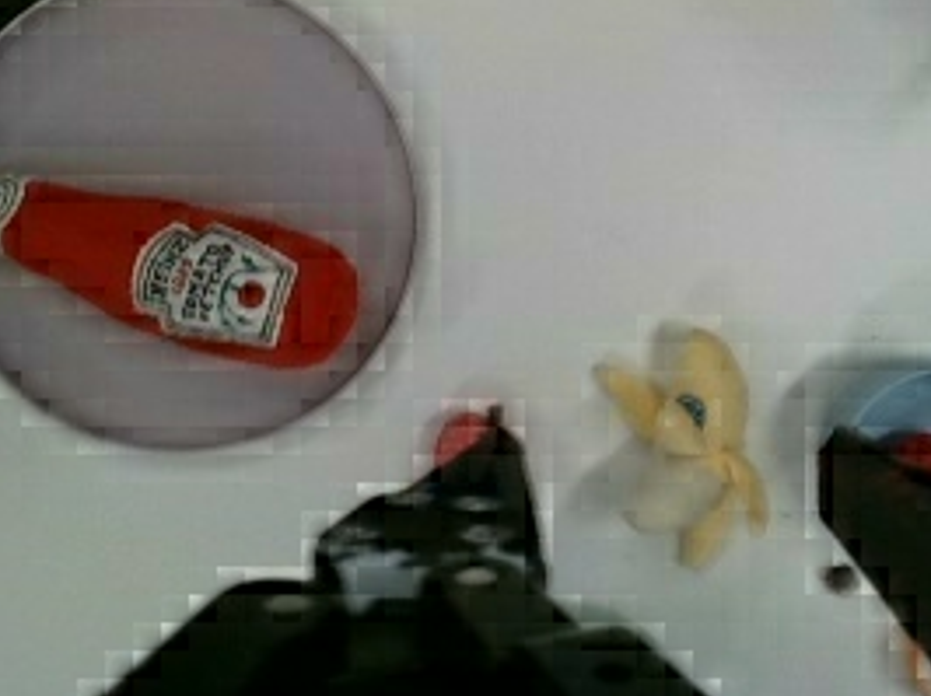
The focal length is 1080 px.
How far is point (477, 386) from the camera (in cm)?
57.7
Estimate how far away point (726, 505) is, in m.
0.575
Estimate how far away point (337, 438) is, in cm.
57.2
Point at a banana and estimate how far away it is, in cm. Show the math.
Location: (684, 435)
Edges: (661, 342), (712, 556)
Span in the image = sqrt((712 - 661)^2 + (556 - 342)^2) = 220 px
Physical span ≈ 11.7 cm
Distance = focal length * physical span / span in the image = 1080 * 11.7 / 220 = 57.4 cm
